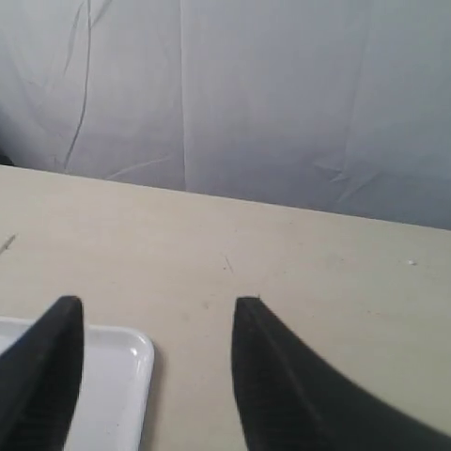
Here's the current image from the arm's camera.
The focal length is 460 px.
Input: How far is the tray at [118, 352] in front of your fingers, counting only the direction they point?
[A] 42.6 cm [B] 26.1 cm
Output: B
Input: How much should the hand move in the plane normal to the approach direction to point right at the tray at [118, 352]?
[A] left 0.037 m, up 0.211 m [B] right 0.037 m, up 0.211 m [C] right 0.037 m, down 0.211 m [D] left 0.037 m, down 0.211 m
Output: D
